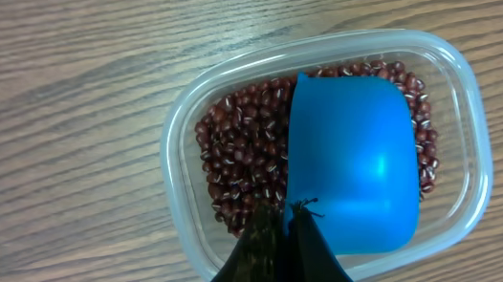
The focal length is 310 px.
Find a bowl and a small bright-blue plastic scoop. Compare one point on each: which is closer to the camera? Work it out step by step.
Bowl: at (452, 206), depth: about 16.6 cm
Small bright-blue plastic scoop: at (353, 165), depth: about 11.1 cm
Comparison: 11.1 < 16.6
Closer to the camera: small bright-blue plastic scoop
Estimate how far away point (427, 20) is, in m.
0.227
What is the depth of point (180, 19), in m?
0.204
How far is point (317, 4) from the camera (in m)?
0.216
